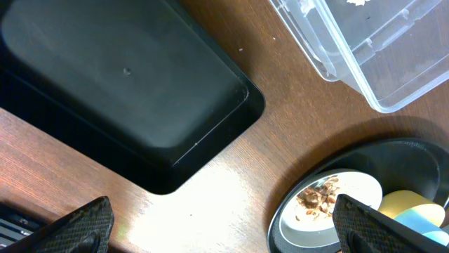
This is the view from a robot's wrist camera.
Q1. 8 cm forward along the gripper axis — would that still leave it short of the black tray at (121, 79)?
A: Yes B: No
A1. A

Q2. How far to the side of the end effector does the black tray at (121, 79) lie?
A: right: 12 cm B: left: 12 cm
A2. B

